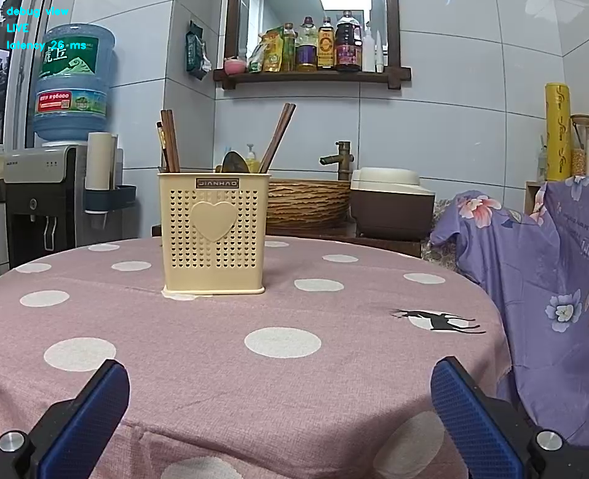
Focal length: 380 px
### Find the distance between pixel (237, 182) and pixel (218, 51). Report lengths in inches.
49.3 inches

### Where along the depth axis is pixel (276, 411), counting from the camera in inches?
9.2 inches

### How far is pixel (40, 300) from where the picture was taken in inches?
15.7 inches

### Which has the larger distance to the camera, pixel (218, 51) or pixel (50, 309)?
Pixel (218, 51)

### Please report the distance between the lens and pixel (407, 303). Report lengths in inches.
18.5 inches

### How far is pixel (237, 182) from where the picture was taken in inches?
18.1 inches

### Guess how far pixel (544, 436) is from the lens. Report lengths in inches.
2.5 inches

